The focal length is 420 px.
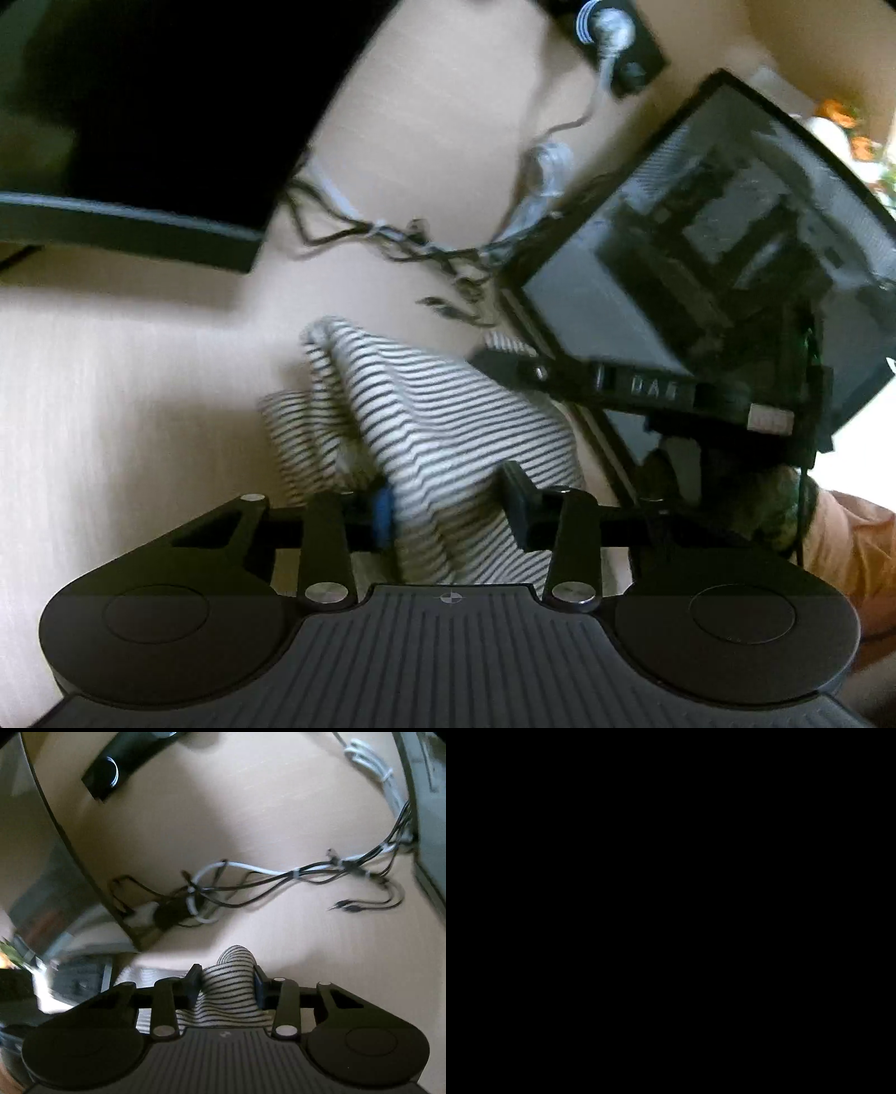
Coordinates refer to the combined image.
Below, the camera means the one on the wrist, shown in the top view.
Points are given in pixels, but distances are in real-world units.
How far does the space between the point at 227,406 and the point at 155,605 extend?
6.45 inches

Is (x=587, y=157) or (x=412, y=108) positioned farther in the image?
(x=587, y=157)

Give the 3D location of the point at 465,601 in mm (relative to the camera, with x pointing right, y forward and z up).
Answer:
(2, 61, -37)

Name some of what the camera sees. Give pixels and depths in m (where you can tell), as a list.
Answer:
- computer case (729,235): 0.333 m
- dark monitor (140,113): 0.084 m
- black-and-white striped garment (443,414)
- pale table (113,404): 0.150 m

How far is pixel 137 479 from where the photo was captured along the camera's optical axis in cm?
14.1

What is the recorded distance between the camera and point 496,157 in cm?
41.5

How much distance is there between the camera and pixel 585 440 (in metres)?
0.44

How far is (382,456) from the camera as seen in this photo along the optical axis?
132mm

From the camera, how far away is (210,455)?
0.17 metres

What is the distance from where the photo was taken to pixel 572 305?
45.0 centimetres

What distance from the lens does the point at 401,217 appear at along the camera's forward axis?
42.5 cm

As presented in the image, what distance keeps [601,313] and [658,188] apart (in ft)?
0.51

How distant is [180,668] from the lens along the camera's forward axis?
3.8cm

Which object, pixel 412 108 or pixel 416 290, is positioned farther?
pixel 416 290

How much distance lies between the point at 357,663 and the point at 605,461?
419mm

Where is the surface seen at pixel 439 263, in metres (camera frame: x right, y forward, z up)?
(-0.011, 0.446, 0.122)

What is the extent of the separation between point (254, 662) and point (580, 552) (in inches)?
2.35
